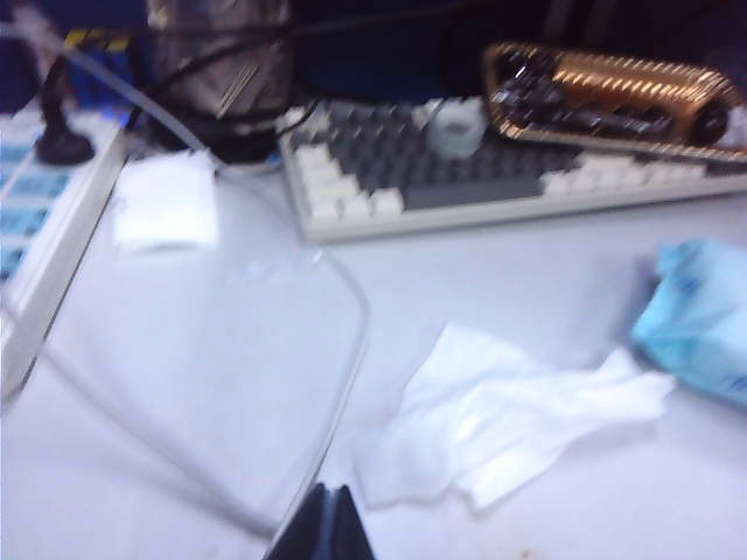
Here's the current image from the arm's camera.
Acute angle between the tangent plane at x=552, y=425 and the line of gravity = 12°
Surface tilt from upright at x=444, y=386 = 89°
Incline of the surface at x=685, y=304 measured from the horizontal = 48°
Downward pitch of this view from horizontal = 42°
